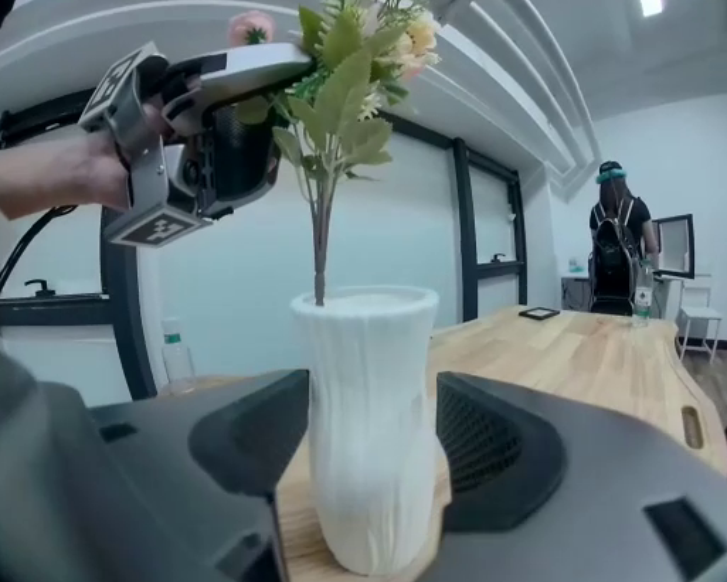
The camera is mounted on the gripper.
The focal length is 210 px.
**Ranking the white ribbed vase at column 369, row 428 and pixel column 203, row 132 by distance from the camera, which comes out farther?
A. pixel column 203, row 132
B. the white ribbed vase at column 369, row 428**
A

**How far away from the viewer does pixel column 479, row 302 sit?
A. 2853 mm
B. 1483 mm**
B

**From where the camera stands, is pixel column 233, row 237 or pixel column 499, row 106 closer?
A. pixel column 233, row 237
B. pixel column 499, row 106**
A

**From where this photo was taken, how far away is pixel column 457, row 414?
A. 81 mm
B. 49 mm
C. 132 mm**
A

